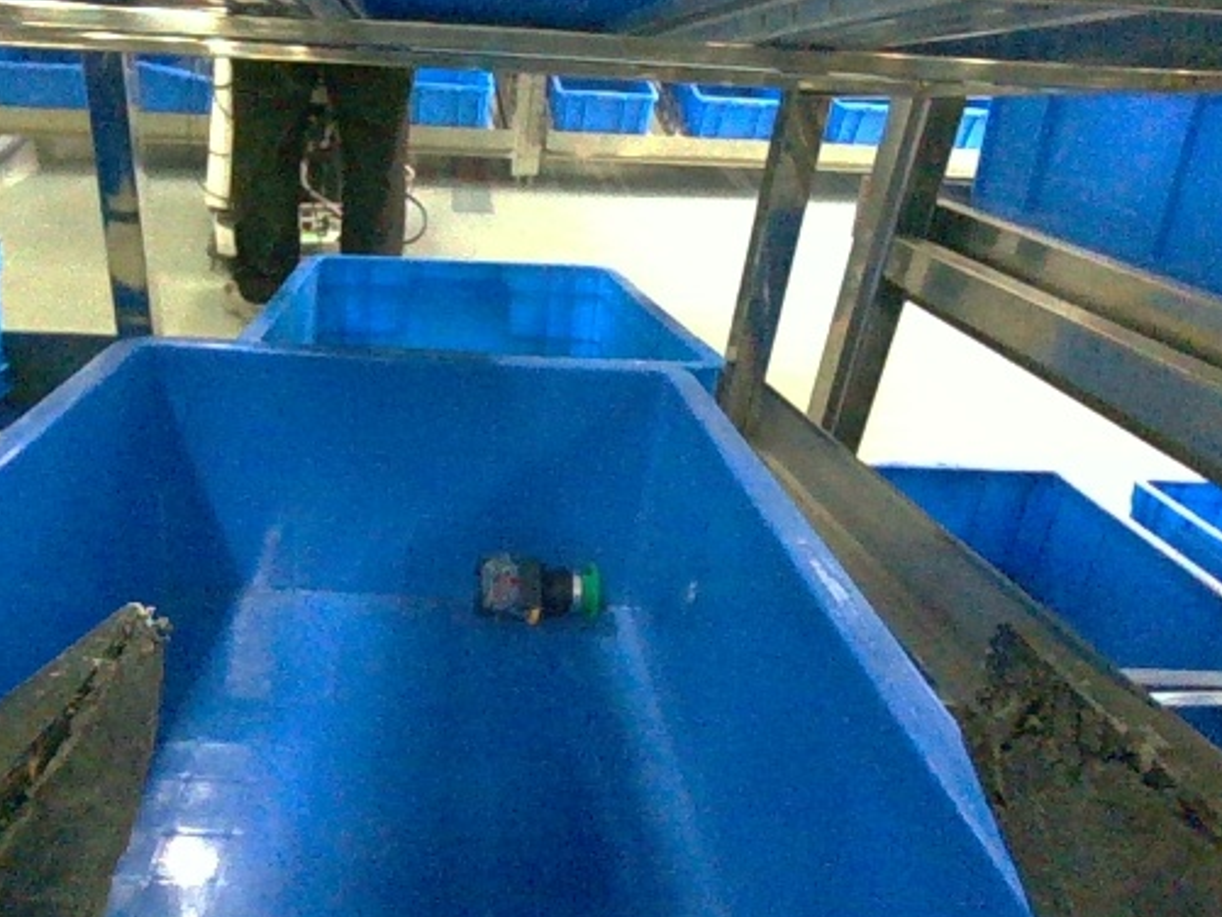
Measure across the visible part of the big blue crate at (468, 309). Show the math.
True size: about 34.1 cm
Opposite edges: (279, 290), (689, 332)
Apparent size = sqrt((689 - 279)^2 + (332 - 290)^2) = 412 px
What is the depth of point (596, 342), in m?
1.016
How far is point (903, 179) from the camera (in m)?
0.918
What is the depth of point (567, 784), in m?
0.496
